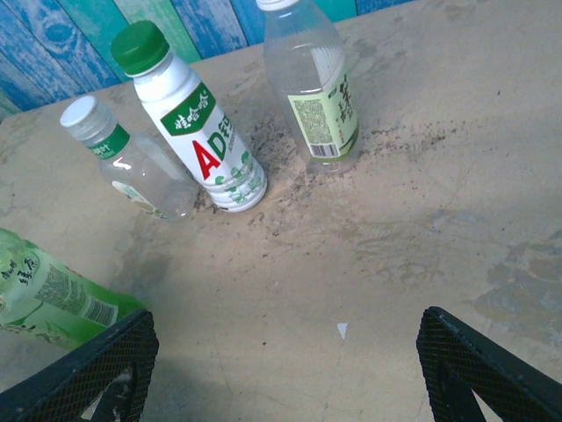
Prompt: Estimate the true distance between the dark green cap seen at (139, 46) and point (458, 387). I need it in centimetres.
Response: 26.8 centimetres

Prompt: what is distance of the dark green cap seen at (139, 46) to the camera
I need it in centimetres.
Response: 24.3 centimetres

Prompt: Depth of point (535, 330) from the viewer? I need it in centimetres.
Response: 24.4 centimetres

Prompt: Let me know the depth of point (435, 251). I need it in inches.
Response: 11.7 inches

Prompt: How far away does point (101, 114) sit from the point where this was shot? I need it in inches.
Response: 12.2 inches

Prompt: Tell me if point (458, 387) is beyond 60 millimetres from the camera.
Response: yes

